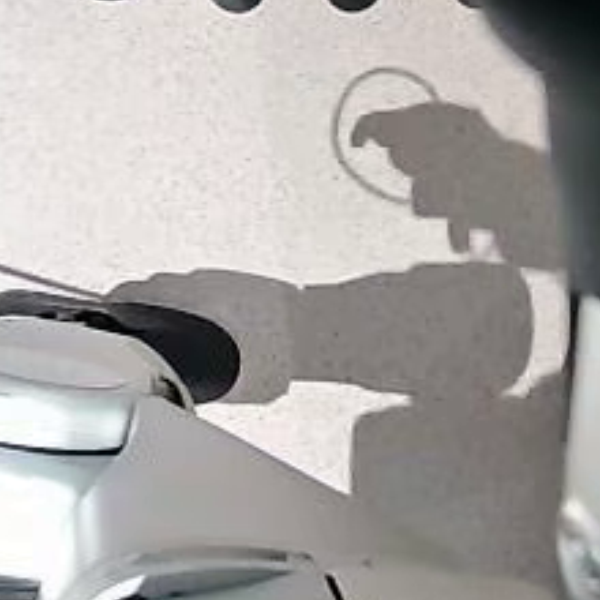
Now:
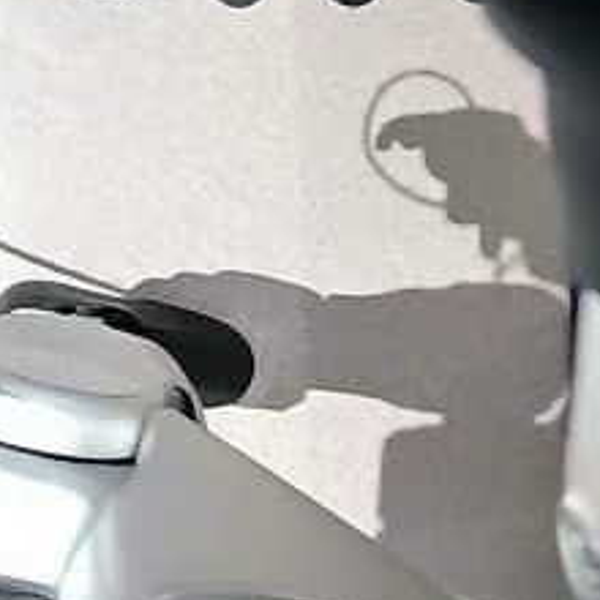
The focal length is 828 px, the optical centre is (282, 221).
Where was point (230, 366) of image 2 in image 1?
[216, 363]
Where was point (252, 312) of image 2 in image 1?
[232, 307]
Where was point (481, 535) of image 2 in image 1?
[472, 509]
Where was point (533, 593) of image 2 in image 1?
[526, 560]
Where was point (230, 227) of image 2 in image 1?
[205, 224]
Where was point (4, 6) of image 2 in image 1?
out of view
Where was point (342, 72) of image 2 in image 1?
[304, 63]
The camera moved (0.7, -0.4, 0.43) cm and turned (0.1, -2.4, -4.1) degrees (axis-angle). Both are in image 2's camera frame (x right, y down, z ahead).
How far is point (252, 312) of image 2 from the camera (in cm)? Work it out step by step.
Same point in image 1: (232, 307)
Lens distortion: small
Without the rotation = (232, 307) rotated by (-0.1, 2.4, 4.1) degrees = (261, 306)
Shift in x = 261 - 252 = 9 px, too small to triangulate
Depth ≈ 63.9 cm
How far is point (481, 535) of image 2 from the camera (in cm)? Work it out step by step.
Same point in image 1: (472, 509)
Lens distortion: small
Without the rotation = (472, 509) rotated by (-0.1, 2.4, 4.1) degrees = (488, 528)
Shift in x = 488 - 481 = 7 px, too small to triangulate
Depth ≈ 66.2 cm
